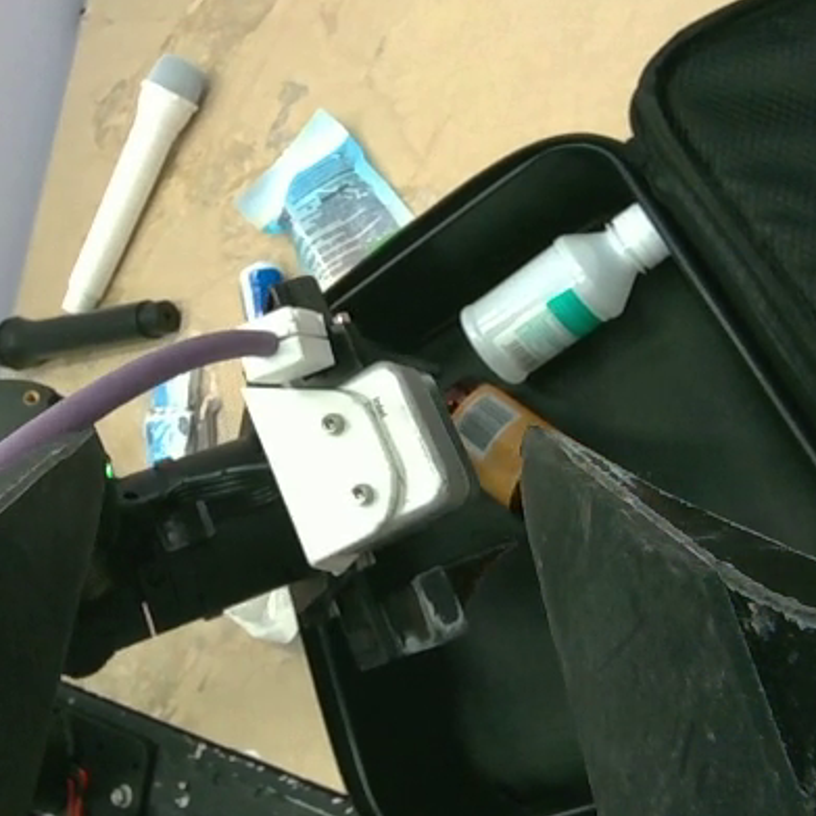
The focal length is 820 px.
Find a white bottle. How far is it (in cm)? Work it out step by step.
Location: (572, 286)
Edge pixels: (541, 255), (592, 329)
Size in the image = sqrt((592 - 541)**2 + (329 - 255)**2) = 90 px
Physical size ~ 4.1 cm
Depth = focal length * physical size / size in the image = 820 * 4.1 / 90 = 37.4 cm
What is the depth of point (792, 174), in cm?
28.6
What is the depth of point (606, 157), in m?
0.342
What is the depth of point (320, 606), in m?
0.309
